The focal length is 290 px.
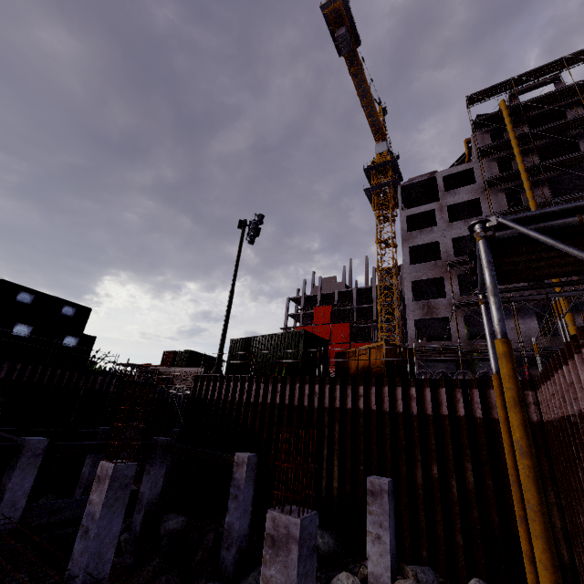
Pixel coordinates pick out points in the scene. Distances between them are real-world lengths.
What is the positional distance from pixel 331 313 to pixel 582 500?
5639cm

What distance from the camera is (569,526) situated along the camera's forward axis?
301 inches

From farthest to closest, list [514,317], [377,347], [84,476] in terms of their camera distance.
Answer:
[514,317] → [84,476] → [377,347]

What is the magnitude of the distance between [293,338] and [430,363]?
18.5 metres

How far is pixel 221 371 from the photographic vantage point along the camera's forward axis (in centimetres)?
1727

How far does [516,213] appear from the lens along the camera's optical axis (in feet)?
83.7

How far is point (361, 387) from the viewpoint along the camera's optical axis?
469 inches

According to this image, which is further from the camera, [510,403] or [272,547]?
[272,547]

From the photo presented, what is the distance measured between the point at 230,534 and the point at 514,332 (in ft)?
79.4

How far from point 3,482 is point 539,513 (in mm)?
13576

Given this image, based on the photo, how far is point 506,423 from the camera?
3012mm

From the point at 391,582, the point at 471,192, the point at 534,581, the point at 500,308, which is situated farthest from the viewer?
the point at 471,192

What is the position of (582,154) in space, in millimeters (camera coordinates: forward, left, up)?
(24234, -24121, 11398)

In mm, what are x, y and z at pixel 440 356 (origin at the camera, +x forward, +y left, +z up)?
(24906, -12648, -5487)

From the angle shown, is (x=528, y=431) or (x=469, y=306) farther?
(x=469, y=306)

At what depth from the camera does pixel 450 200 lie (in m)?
30.2

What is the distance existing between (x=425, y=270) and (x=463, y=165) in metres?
12.6

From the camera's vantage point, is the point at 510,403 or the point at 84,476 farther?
the point at 84,476

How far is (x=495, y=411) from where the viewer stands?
945 centimetres

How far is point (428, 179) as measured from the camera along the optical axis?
32938 millimetres

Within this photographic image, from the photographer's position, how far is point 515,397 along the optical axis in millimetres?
1900

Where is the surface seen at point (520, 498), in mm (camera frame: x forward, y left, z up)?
(2756, -2157, -1951)

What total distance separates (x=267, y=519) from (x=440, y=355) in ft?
80.4
